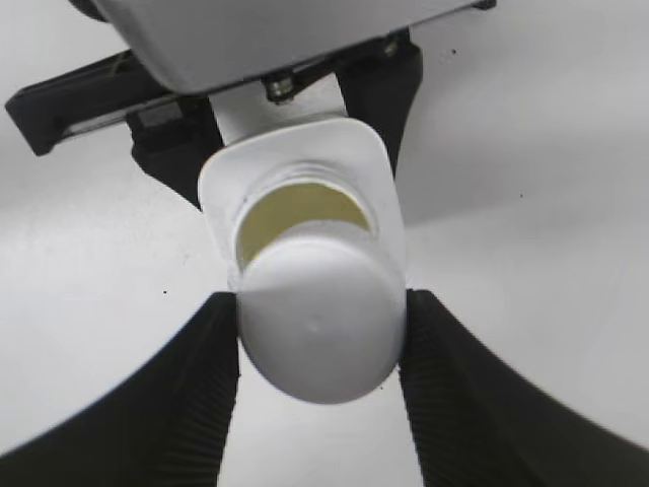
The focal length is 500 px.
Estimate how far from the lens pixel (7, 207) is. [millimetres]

242 mm

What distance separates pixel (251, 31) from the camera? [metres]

0.077 m

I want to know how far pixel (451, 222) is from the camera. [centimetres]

23.7 cm

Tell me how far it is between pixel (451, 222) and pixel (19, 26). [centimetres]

22.0 cm

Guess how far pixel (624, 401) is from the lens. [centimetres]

24.9 cm

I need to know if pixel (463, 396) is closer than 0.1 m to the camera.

Yes

